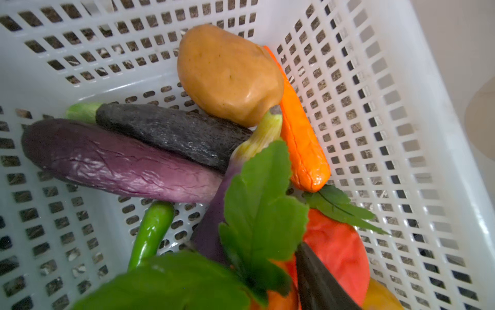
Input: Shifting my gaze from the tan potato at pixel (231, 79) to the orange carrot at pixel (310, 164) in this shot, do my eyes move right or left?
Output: Right
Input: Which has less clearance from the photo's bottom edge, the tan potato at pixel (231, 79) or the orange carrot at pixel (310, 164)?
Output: The orange carrot
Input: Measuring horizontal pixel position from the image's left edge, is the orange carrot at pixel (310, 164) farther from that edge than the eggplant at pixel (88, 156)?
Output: Yes
